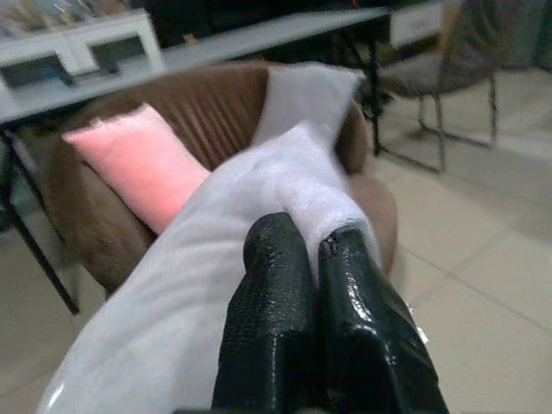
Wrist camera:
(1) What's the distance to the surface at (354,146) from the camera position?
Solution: The surface at (354,146) sits about 100.8 centimeters away.
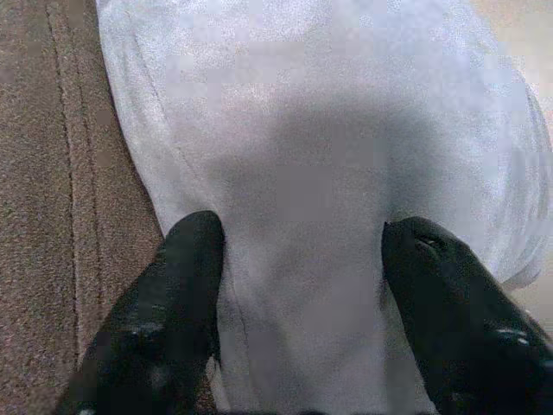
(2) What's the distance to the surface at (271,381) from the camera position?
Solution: The surface at (271,381) sits about 9.0 centimeters away.
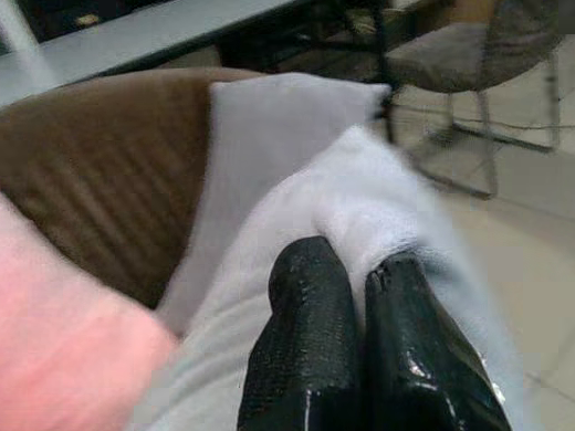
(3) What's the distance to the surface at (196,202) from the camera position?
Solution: The surface at (196,202) sits about 79.7 centimeters away.
